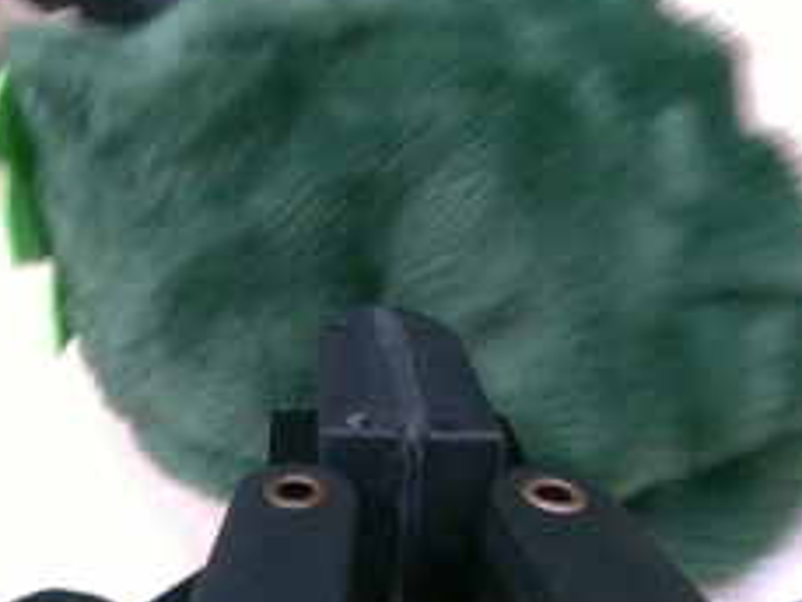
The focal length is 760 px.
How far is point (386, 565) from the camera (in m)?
0.078
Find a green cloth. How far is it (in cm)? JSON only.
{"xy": [393, 180], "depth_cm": 13.9}
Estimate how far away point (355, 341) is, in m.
0.097
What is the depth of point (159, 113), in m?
0.133
